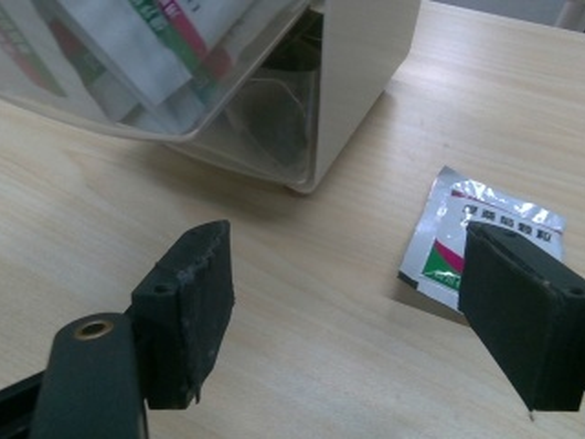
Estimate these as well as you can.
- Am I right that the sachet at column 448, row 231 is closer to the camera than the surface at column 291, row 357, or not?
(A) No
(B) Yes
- (A)
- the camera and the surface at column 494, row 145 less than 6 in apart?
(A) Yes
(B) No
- (B)
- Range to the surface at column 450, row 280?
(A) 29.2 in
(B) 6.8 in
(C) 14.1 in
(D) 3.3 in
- (B)
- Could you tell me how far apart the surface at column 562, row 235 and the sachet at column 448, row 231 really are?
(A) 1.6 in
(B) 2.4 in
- (B)
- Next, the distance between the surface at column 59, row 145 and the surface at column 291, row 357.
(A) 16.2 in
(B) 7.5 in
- (B)
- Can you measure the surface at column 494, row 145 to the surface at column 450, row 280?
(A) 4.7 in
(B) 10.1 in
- (A)
